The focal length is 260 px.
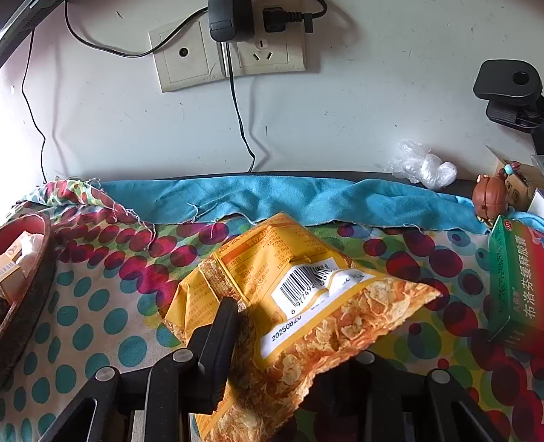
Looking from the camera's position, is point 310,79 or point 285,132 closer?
point 310,79

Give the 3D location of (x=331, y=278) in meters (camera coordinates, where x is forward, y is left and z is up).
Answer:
(0.091, -0.022, -0.021)

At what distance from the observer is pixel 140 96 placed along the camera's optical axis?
28.1cm

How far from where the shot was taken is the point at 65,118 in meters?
0.308

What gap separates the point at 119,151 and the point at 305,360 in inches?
15.19

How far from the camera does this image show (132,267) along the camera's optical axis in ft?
0.690

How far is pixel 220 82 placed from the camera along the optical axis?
0.262m

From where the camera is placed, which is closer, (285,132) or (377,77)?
(377,77)

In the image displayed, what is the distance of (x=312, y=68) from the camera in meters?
0.238

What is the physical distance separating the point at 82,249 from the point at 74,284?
5.6 centimetres

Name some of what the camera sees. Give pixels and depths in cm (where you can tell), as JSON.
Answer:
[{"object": "green-and-red medicine box", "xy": [530, 288]}, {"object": "orange snack bag", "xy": [295, 292], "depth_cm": 9.6}]

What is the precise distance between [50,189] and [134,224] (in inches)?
10.07

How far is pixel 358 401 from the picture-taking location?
6.1cm

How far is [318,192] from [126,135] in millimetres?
277

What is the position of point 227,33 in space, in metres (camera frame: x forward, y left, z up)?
(0.180, 0.038, 0.162)

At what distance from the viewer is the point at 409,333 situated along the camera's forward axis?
133 mm

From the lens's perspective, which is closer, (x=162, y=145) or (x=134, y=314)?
(x=134, y=314)

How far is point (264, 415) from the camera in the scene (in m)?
0.070
